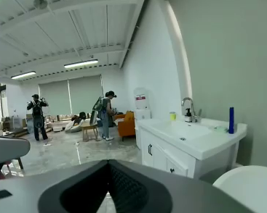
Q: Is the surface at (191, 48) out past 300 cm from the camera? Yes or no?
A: No.
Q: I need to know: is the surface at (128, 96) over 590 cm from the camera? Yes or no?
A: No.
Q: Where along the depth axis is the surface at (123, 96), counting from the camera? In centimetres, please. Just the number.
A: 470
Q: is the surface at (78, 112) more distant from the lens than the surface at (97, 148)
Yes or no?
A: Yes.
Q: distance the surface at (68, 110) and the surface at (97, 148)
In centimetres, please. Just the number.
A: 260
